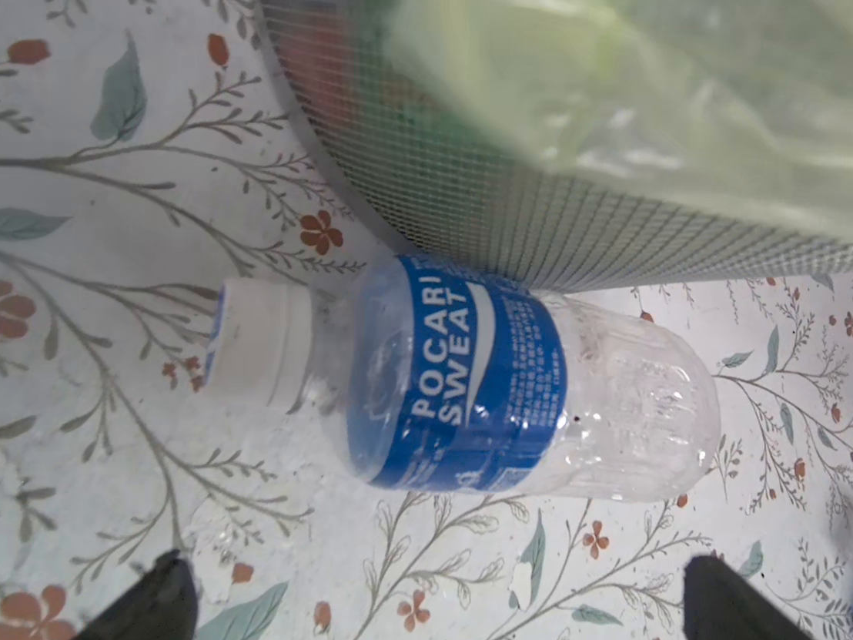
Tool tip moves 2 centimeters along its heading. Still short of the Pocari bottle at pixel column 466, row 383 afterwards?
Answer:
Yes.
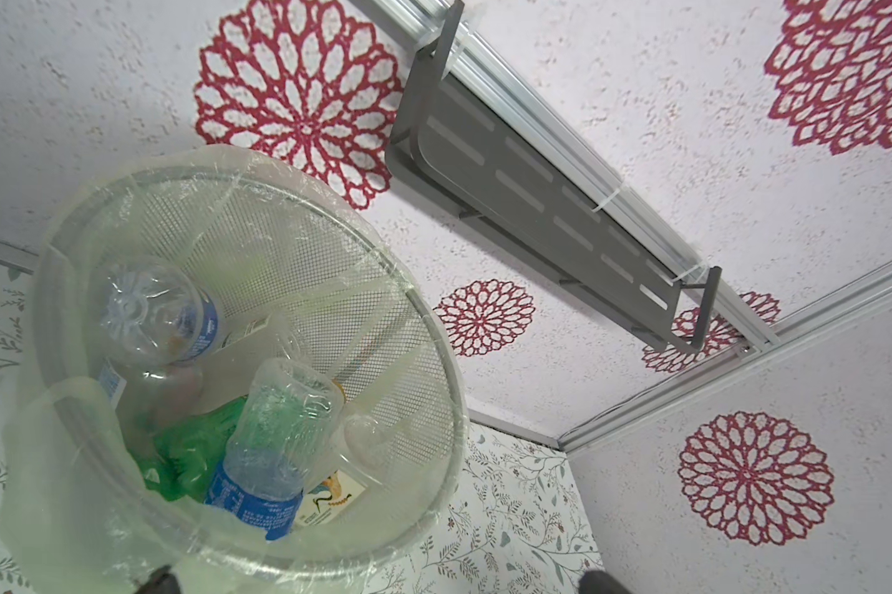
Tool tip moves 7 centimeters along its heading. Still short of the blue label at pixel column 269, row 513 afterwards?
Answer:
Yes.
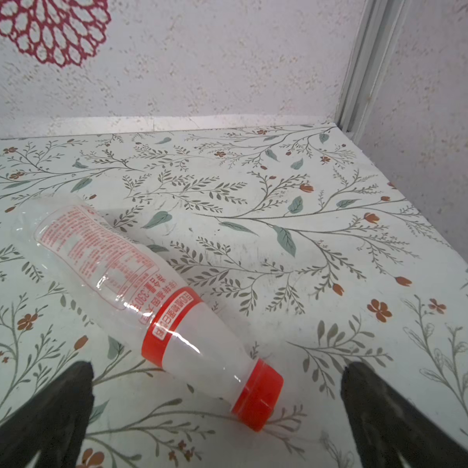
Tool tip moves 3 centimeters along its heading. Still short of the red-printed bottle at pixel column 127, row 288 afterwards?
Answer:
Yes.
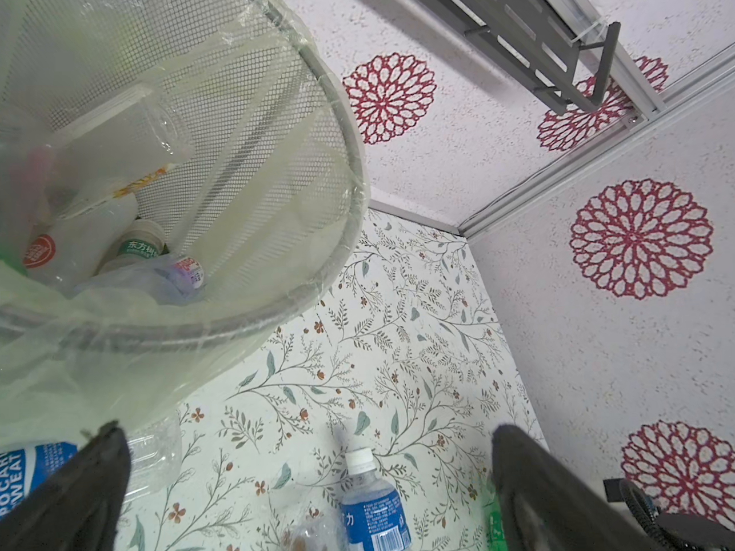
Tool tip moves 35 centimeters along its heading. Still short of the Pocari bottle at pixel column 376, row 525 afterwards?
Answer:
No.
